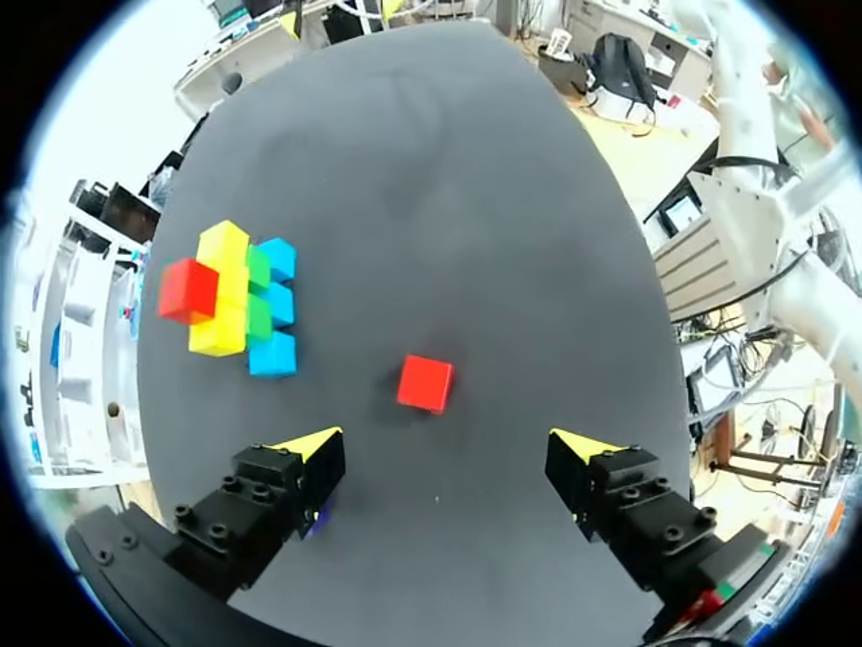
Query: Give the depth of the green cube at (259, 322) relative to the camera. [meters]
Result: 0.17 m from the camera.
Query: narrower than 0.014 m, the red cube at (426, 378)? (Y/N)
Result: N
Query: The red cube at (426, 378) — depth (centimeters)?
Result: It's roughly 18 cm from the lens.
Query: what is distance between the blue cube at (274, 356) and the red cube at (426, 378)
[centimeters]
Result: Around 12 cm, point to point.
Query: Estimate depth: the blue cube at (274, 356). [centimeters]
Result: Looks like 19 cm.
